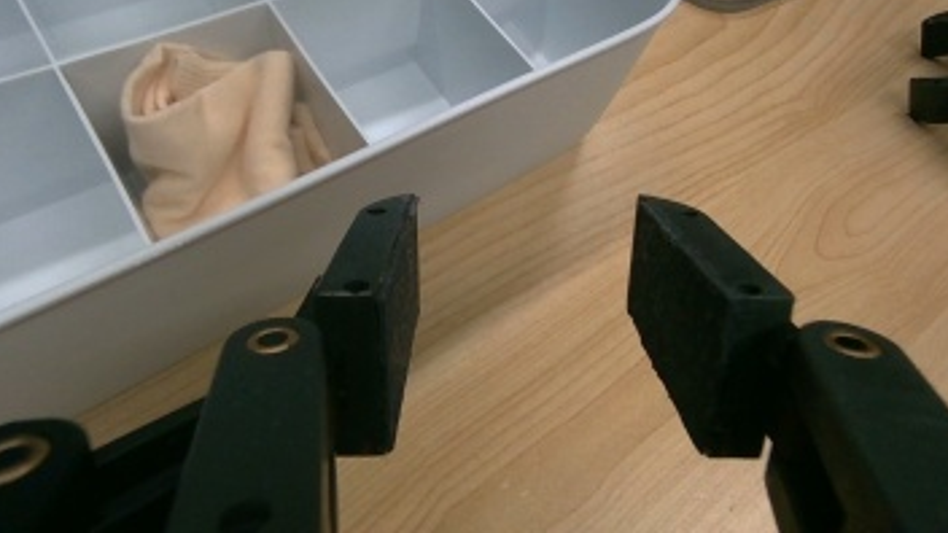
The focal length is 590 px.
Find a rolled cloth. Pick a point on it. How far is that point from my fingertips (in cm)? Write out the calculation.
Where the fingertips would meet: pixel (521, 249), depth ≈ 11.4 cm
Rolled cloth: pixel (222, 130), depth ≈ 17.1 cm
Forward = object depth - fingertip depth = 17.1 - 11.4 = 5.7 cm
Right of the fingertips ≈ -8.3 cm
Down from the fingertips ≈ -3.1 cm
Total distance = √(forward² + right² + down²) = √(5.7² + (-8.3)² + (-3.1)²) = 10.5 cm
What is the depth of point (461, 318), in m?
0.20
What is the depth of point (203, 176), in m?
0.17
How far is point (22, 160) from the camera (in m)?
0.17
